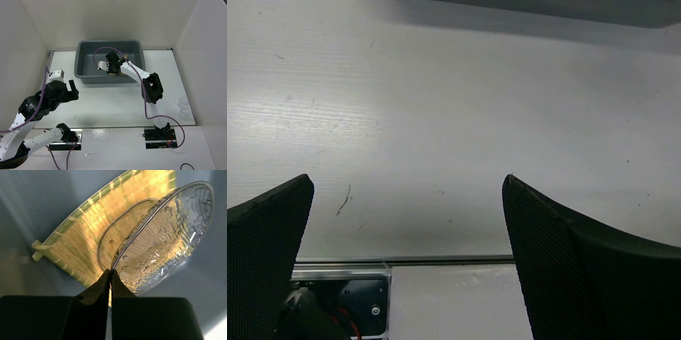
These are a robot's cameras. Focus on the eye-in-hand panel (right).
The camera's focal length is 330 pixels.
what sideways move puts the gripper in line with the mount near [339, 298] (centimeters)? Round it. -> left 9 centimeters
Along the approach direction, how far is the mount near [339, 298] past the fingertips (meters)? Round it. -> about 0.02 meters
